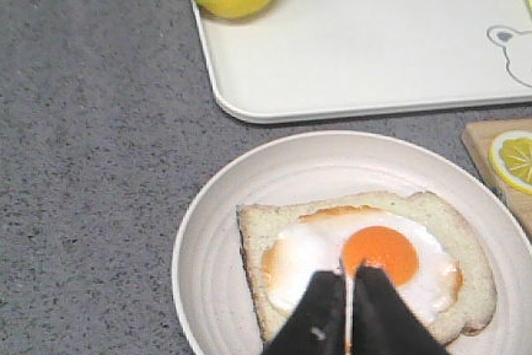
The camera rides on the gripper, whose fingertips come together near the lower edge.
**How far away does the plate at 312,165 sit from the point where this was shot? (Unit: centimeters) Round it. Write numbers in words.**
Thirty-nine centimetres

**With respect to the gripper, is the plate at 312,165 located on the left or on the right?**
Left

